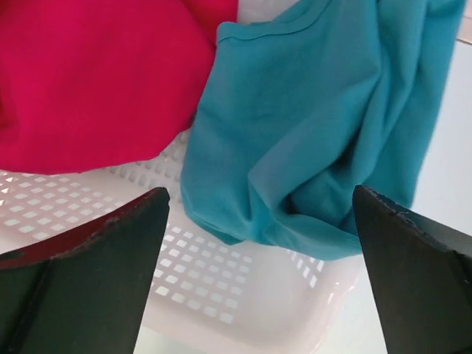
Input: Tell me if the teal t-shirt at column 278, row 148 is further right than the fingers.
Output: yep
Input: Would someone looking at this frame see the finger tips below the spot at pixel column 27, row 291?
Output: nope
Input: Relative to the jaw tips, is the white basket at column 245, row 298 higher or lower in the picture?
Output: lower
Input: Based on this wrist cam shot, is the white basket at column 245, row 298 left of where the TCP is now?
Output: yep
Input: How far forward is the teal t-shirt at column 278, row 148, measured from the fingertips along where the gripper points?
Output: approximately 3.7 centimetres
